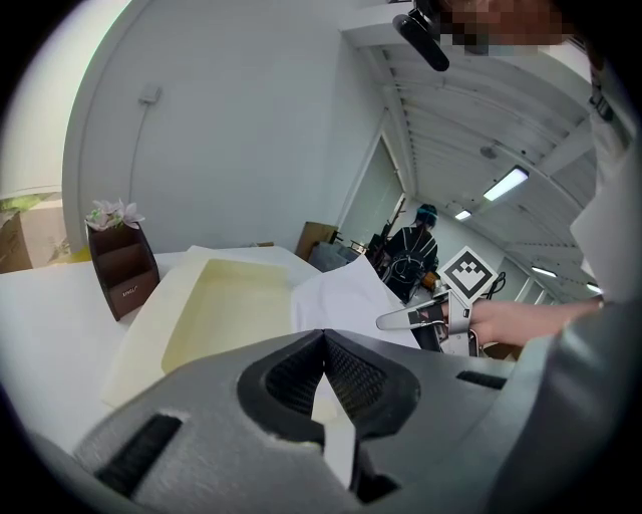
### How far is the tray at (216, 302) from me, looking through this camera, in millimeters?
About 245 mm

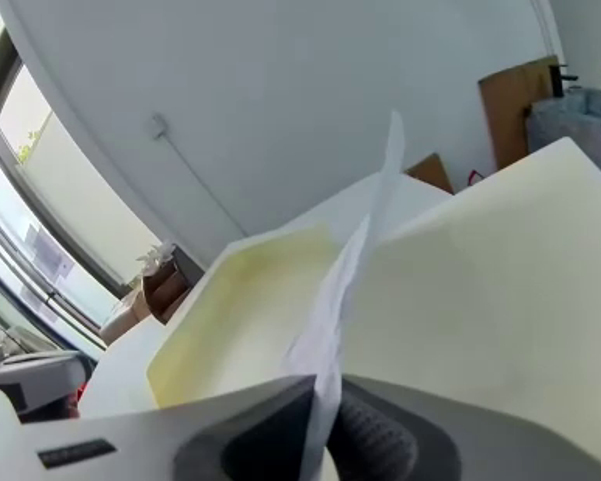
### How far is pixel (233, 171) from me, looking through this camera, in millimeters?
About 994 mm

